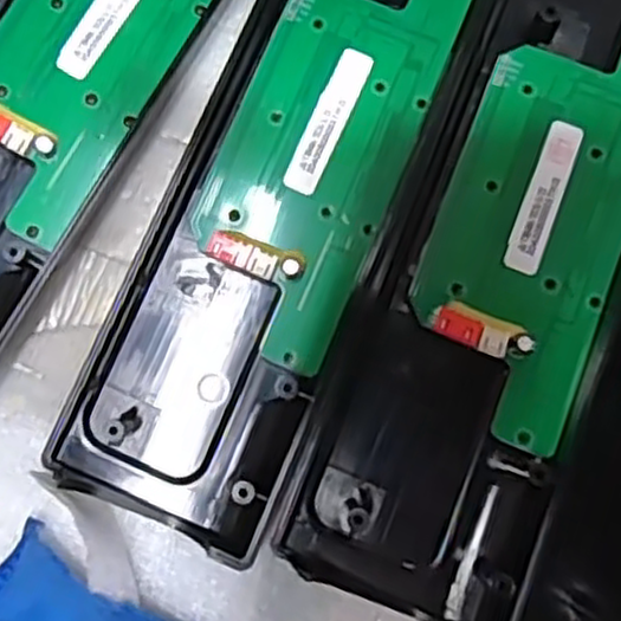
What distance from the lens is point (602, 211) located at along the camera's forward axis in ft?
0.843

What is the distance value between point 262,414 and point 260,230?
2.17 inches

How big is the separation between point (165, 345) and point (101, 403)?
0.083ft

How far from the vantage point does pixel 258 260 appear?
248 millimetres

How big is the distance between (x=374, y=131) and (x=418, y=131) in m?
0.014

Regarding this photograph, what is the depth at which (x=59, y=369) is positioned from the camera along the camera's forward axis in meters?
0.258

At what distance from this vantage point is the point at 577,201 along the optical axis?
257 millimetres

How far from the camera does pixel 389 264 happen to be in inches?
10.02

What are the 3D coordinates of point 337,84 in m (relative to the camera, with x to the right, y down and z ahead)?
(0.009, -0.071, 0.258)

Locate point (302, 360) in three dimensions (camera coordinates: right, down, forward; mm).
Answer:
(-3, 14, 251)

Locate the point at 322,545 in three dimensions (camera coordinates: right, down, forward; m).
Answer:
(0.003, 0.066, 0.251)

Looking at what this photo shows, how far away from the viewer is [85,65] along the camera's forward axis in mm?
255

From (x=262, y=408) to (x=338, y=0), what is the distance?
130 mm

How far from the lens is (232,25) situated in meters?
0.270

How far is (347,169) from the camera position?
25.6cm

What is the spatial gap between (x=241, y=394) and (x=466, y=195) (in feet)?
0.298

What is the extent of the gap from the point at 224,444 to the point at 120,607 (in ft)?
0.169

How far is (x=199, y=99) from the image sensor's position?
0.268 meters
